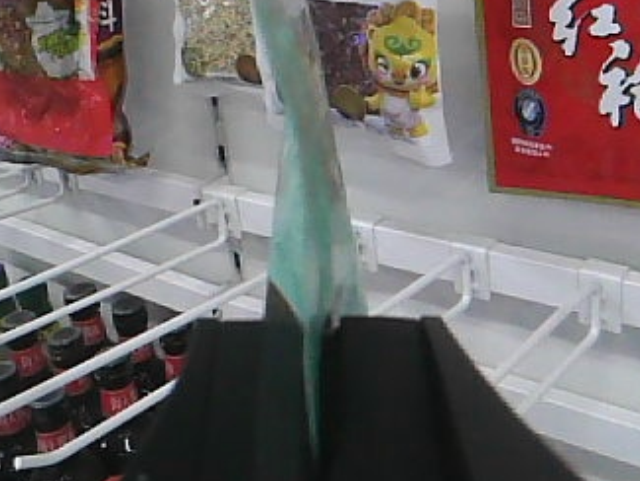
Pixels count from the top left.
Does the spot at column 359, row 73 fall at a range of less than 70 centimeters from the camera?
Yes
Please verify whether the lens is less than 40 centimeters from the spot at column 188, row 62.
No
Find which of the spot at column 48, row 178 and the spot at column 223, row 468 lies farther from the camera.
spot at column 48, row 178
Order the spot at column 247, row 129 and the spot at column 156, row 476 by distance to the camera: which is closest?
spot at column 156, row 476
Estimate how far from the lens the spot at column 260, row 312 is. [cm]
78.6
